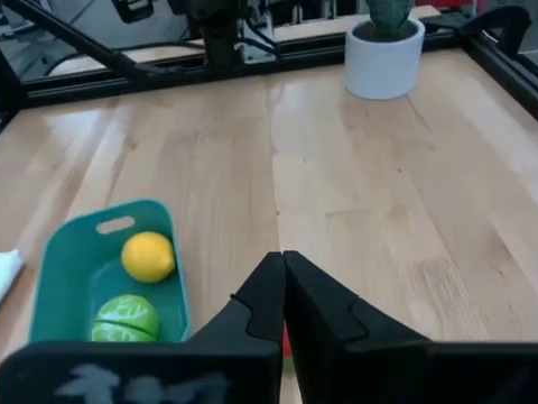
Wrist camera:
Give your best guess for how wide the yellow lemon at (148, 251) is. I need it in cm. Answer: 4.5 cm.
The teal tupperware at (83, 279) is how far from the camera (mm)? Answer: 323 mm.
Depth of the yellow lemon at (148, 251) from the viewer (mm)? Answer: 299 mm.
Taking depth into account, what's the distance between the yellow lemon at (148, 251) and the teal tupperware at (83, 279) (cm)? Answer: 7.4 cm.
